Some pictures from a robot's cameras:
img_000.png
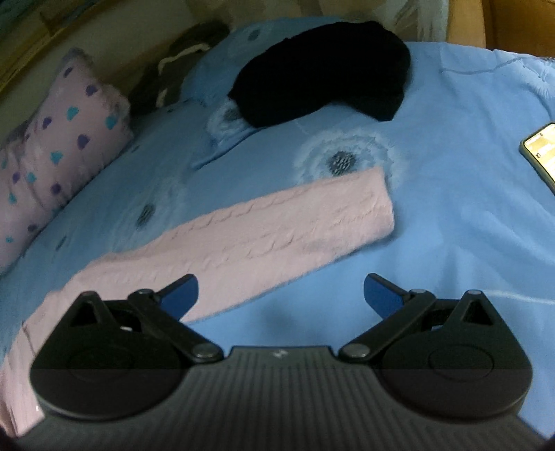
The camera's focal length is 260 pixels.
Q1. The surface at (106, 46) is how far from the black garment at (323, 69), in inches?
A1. My estimate is 45.0 in.

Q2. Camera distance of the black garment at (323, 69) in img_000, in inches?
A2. The camera is 13.1 in from the black garment at (323, 69) in img_000.

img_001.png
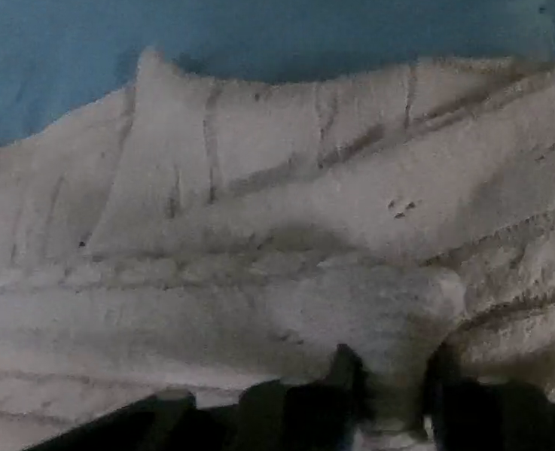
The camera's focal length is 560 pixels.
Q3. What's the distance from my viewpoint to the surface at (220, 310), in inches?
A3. Roughly 6.5 in from the viewpoint.

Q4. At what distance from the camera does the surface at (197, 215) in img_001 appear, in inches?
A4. The depth is 7.5 in.

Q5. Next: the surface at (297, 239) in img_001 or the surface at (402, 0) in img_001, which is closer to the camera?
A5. The surface at (297, 239) in img_001 is closer.

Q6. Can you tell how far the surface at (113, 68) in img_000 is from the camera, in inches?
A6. About 33.6 in from the camera.

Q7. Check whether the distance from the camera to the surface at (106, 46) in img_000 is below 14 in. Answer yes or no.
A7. no

